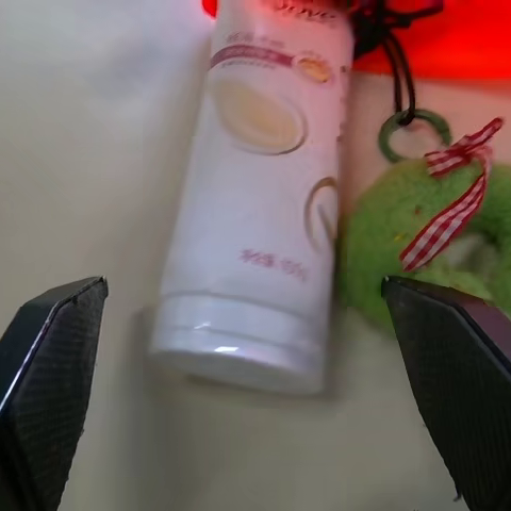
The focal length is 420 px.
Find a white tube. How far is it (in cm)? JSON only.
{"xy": [243, 318], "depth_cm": 9.9}
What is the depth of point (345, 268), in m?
0.120
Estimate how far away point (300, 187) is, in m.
0.114
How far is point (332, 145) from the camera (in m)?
0.125
